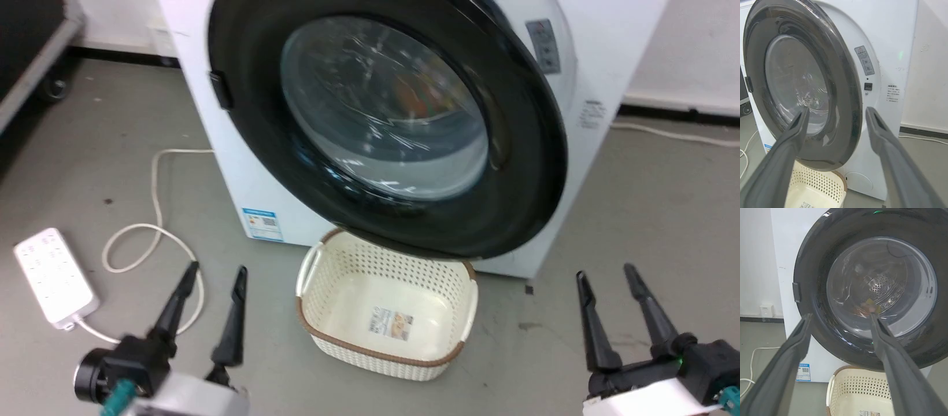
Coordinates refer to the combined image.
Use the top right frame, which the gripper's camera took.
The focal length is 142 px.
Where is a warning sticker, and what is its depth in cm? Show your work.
Pixel: (864, 60)
Endpoints: (859, 46), (871, 74)
Size in the image = √((871 - 859)² + (74 - 46)²) = 30 px
Actual size ≈ 8.2 cm
Distance from the camera = focal length × actual size / size in the image = 142 × 8.2 / 30 = 38.8 cm
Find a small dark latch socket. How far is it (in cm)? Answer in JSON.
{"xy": [868, 86], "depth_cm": 40.7}
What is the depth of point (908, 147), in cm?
83.9
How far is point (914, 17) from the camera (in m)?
0.292
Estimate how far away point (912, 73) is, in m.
0.813
